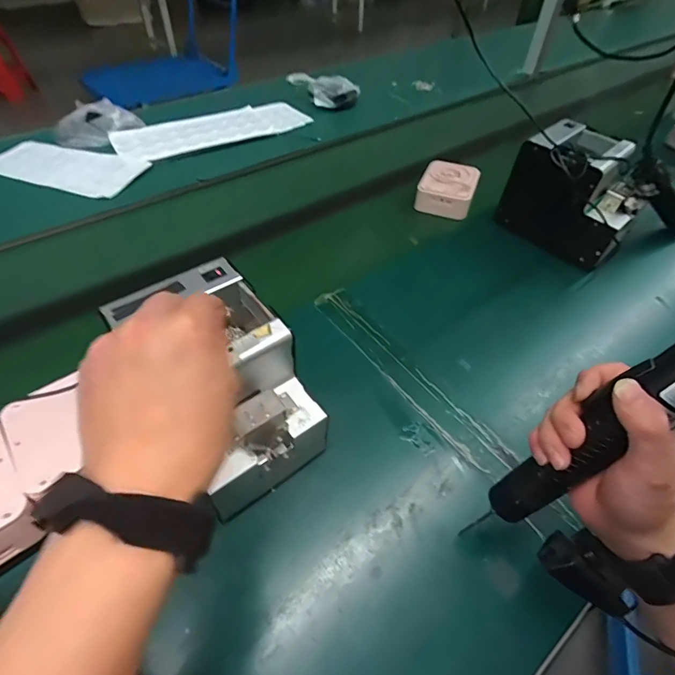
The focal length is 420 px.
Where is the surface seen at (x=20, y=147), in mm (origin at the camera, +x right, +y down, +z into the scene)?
(-669, -401, 877)

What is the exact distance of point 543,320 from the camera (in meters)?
0.651

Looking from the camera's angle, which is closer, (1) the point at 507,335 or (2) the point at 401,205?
(1) the point at 507,335

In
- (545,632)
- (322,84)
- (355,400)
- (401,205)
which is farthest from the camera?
(322,84)

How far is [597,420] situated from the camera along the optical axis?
0.935 feet

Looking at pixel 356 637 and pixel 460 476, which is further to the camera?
pixel 460 476

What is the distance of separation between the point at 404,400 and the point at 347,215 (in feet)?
1.200

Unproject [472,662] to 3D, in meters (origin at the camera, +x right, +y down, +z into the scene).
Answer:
(0.110, 0.264, 0.337)

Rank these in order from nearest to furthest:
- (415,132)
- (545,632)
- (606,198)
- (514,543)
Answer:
(545,632) < (514,543) < (606,198) < (415,132)

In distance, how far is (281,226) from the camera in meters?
0.748

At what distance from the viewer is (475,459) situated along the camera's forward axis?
1.485ft

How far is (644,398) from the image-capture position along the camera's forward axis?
253 mm

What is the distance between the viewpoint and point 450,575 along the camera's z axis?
14.86 inches

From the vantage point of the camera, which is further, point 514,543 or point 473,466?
point 473,466

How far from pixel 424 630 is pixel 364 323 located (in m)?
0.345

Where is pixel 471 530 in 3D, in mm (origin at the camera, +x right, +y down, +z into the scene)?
(131, 187, 404)

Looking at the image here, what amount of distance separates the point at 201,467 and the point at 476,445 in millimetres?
346

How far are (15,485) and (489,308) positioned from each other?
0.630 meters

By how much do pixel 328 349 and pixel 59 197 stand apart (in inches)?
23.93

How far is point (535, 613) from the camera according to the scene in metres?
0.355

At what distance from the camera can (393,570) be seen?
379mm

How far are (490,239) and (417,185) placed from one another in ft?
0.545

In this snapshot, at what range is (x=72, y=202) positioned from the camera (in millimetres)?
753
